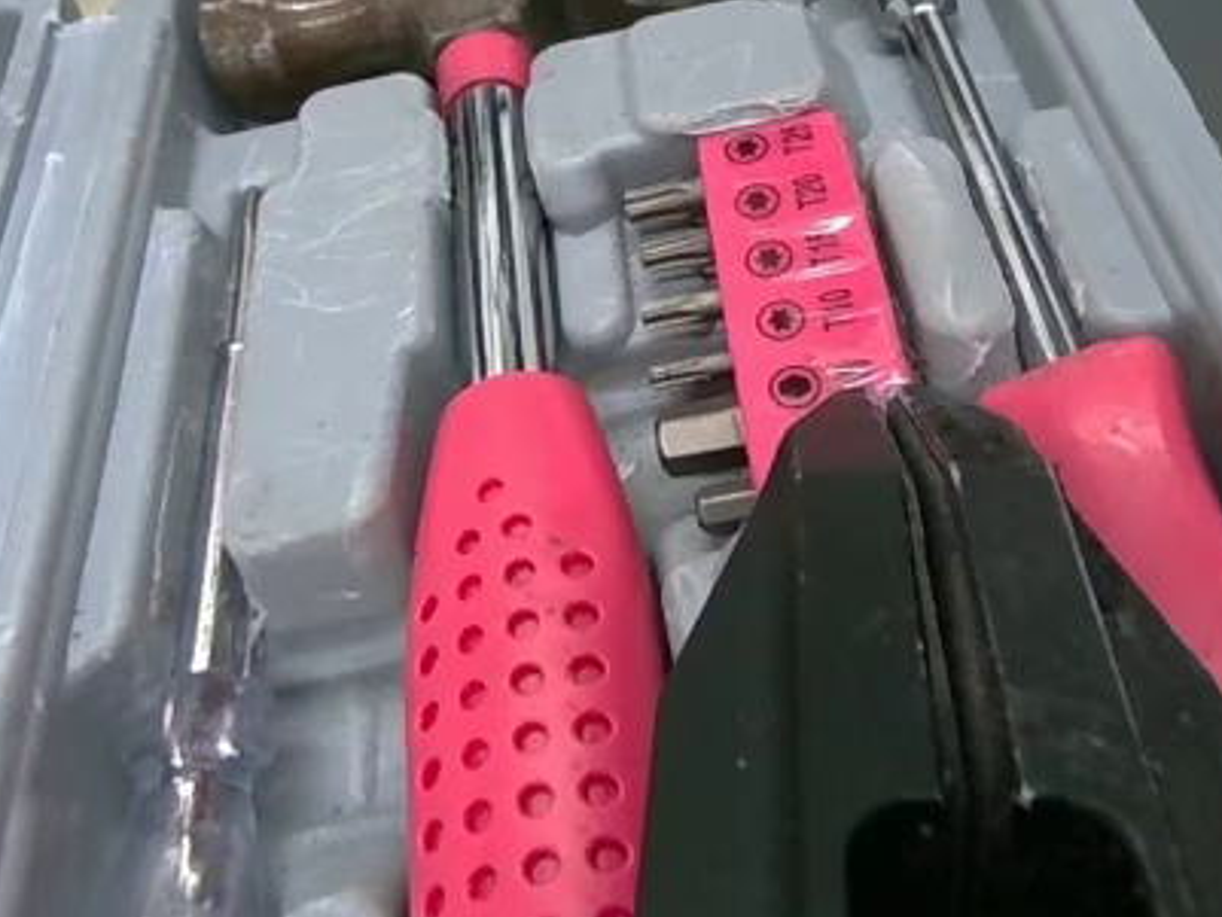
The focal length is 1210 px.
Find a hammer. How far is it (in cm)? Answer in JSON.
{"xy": [486, 38], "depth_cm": 13.6}
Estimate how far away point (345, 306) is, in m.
0.114
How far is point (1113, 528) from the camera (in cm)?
9.3
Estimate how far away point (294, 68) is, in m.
0.144
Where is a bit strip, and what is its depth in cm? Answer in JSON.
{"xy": [787, 233], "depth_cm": 11.2}
